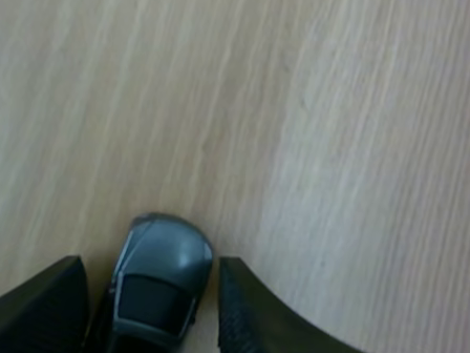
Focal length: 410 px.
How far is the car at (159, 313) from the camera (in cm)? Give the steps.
Physical size ≈ 2.5 cm
Edges: (106, 293), (190, 325)
Apparent size = √((190 − 106)² + (325 − 293)²) = 90 px
Depth = focal length × physical size ÷ apparent size = 410 × 2.5 ÷ 90 = 11.4 cm
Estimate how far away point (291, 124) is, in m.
0.134
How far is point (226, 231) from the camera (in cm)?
12.9
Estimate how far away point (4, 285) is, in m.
0.119
